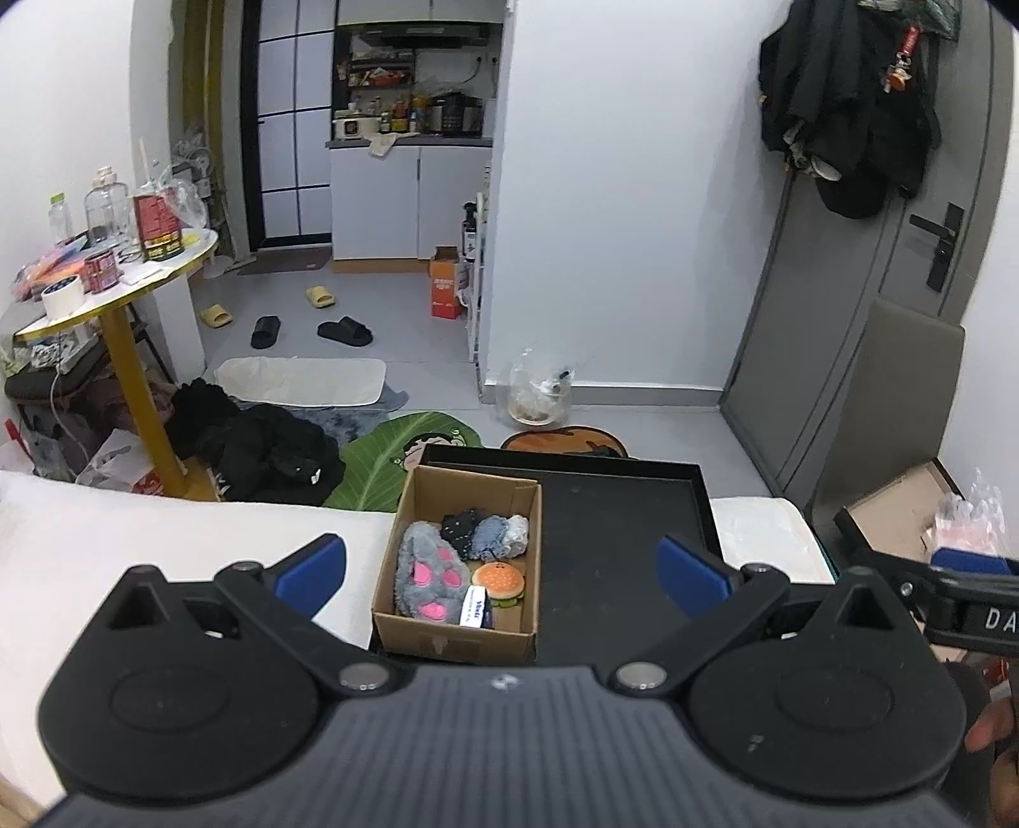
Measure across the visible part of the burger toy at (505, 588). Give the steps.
Real size ≈ 5.6 cm
Opposite edges: (485, 565), (518, 603)
Apparent size = √((518 − 485)² + (603 − 565)²) = 50 px
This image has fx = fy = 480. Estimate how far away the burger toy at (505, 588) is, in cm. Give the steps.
Depth = focal length × real size / apparent size = 480 × 5.6 / 50 = 53.8 cm
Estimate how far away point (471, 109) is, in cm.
216.1
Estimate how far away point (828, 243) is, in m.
1.02
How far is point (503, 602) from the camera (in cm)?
49.4
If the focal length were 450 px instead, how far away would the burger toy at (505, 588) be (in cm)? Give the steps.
Depth = focal length × real size / apparent size = 450 × 5.6 / 50 = 50.4 cm
